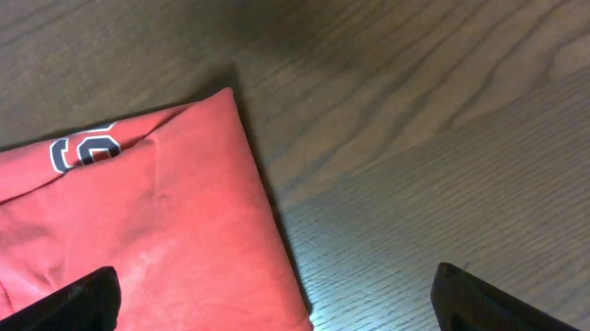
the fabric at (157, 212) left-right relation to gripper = left
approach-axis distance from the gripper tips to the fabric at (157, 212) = 0.098 metres
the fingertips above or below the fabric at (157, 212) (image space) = below
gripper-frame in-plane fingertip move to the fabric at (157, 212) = left by 0.073 metres and down by 0.032 metres
